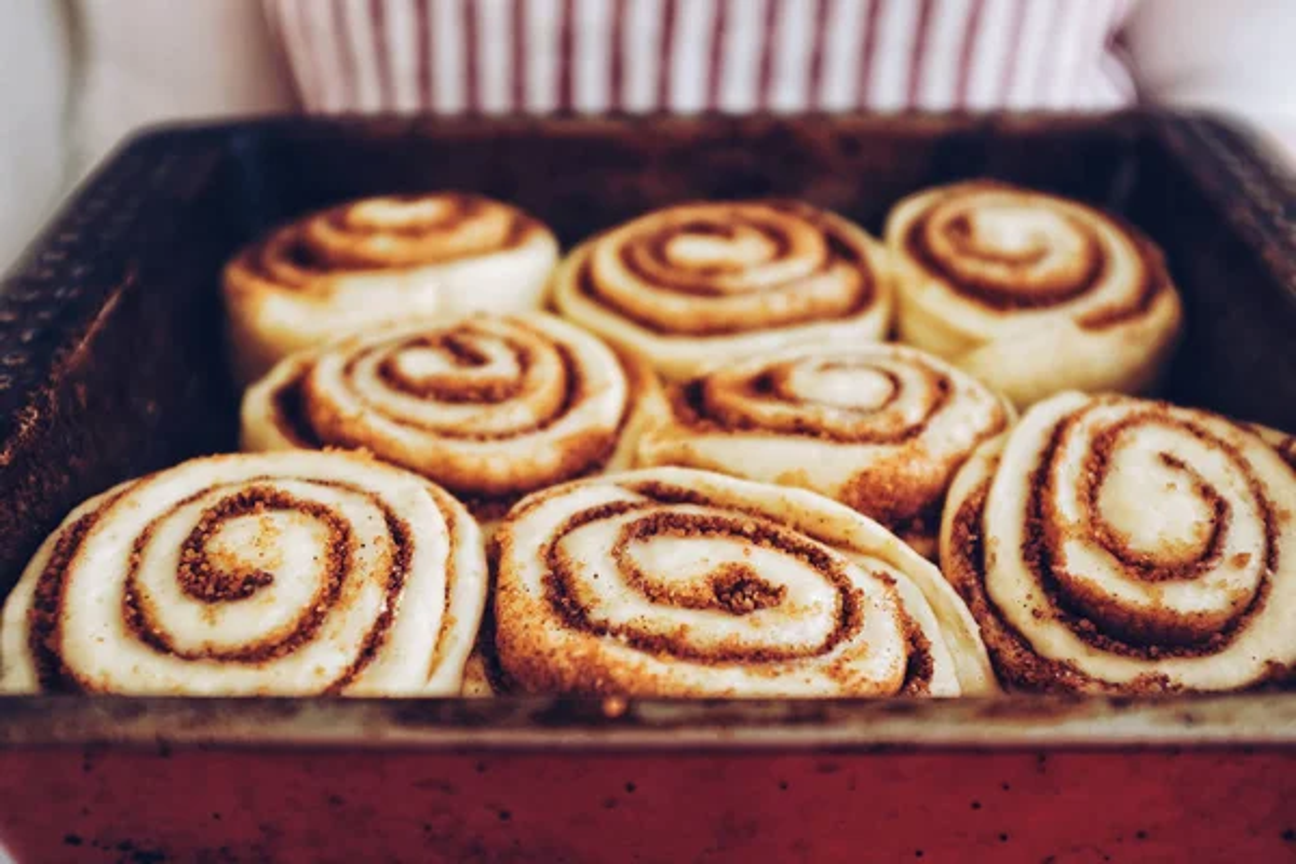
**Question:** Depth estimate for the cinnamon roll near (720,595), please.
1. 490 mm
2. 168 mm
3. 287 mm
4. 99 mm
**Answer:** 3.

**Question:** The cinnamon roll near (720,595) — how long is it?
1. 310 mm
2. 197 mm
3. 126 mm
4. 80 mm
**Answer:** 4.

